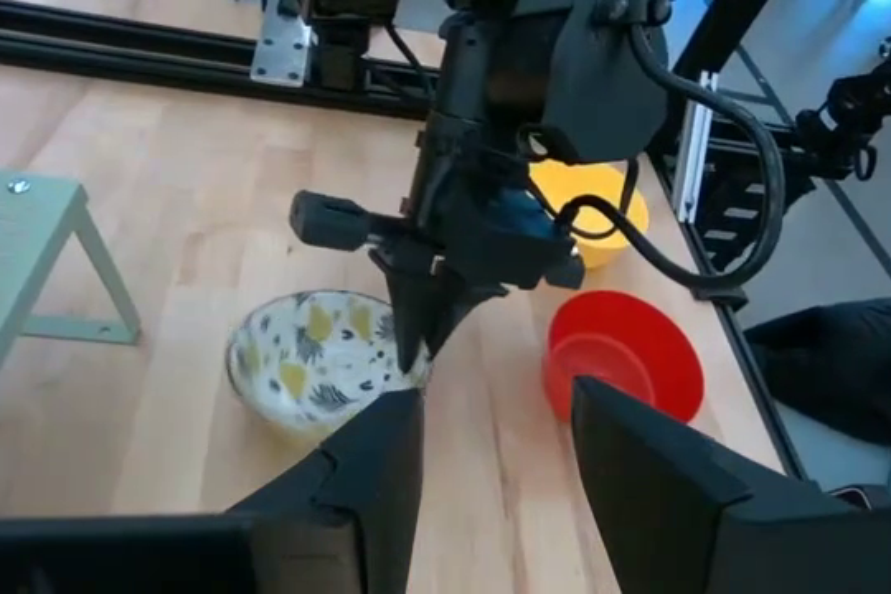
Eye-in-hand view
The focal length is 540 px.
Prompt: How far from the tips of my gripper is the patterned bowl located at 312,357?
a: 21.0 inches
b: 9.6 inches
Response: b

Prompt: Looking at the gripper, is the yellow bowl located at 565,182 off to its left or its right?
a: right
b: left
Response: a

Prompt: Forward distance along the approach axis, fingertips to the yellow bowl located at 565,182?
a: 57.0 inches
b: 31.0 inches
c: 16.8 inches
Response: c

